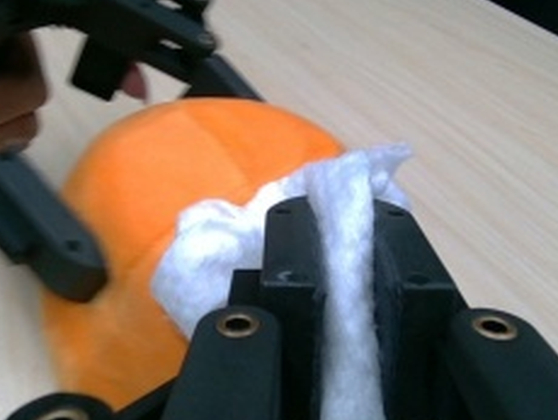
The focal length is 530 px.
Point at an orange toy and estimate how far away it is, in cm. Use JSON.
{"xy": [197, 149], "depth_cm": 14.1}
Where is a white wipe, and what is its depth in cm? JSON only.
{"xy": [219, 241], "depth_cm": 9.6}
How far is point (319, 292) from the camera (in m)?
0.07
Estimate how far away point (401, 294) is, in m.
0.07
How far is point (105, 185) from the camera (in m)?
0.14
